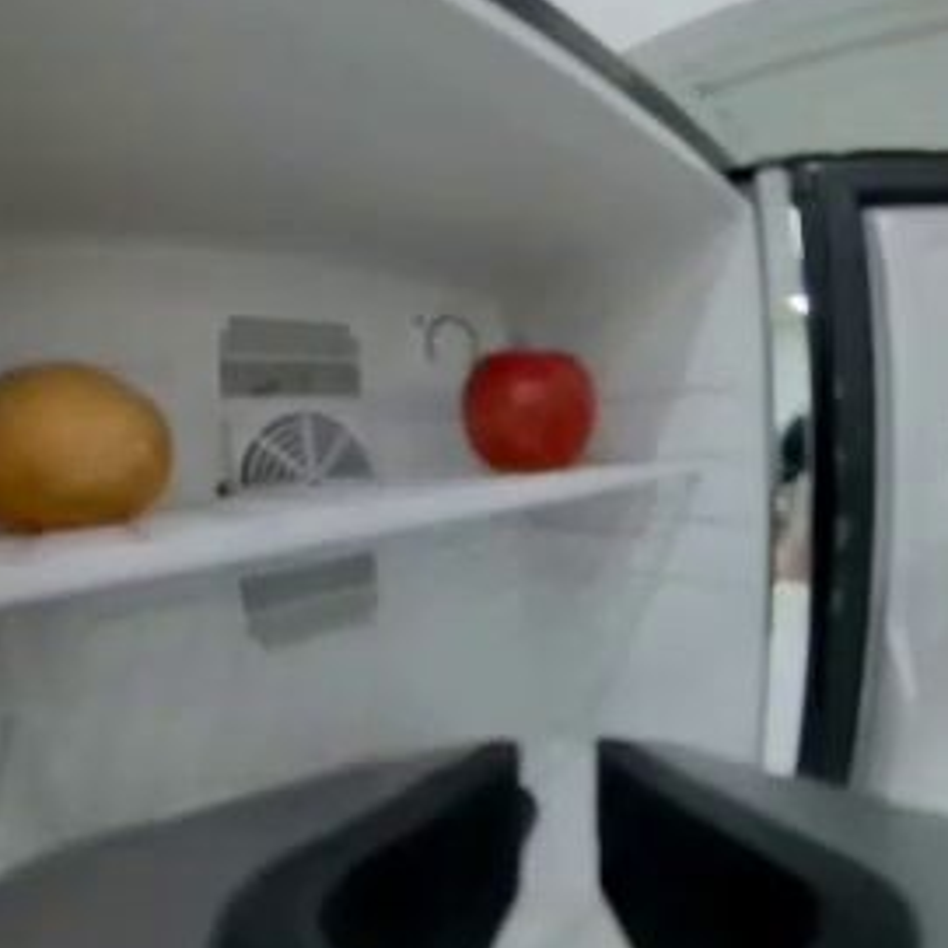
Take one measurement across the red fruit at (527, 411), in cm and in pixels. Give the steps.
True span ≈ 7.5 cm
Endpoints: (463, 411), (596, 411)
Apparent span = 596 − 463 = 133 px
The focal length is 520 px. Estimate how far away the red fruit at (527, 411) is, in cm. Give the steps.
Depth = focal length × true span / apparent span = 520 × 7.5 / 133 = 29.3 cm
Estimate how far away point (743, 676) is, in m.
0.312
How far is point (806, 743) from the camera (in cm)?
29.0
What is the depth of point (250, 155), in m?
0.179
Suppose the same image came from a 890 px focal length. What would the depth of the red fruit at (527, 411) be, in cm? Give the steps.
Depth = focal length × true span / apparent span = 890 × 7.5 / 133 = 50.2 cm
